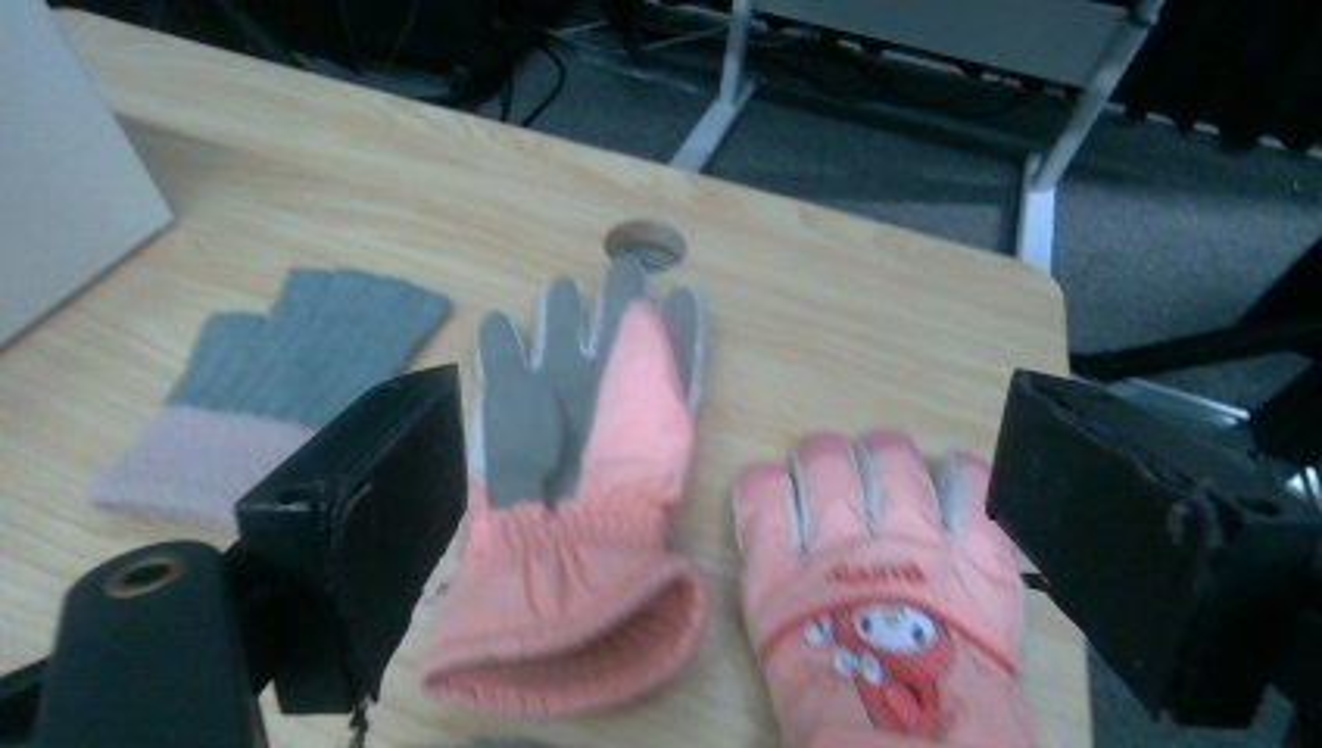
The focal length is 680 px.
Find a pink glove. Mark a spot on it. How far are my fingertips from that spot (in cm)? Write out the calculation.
Where the fingertips would meet: at (713, 412), depth ~ 11.2 cm
Pink glove: at (883, 587), depth ~ 23.7 cm
Forward = object depth - fingertip depth = 23.7 - 11.2 = 12.5 cm
Right of the fingertips ~ 7.0 cm
Down from the fingertips ~ 6.9 cm
Distance = sqrt(forward**2 + right**2 + down**2) = sqrt(12.5**2 + 7.0**2 + 6.9**2) = 15.9 cm
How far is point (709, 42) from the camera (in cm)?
191.9
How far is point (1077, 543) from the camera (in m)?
0.077
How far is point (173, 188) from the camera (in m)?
0.417
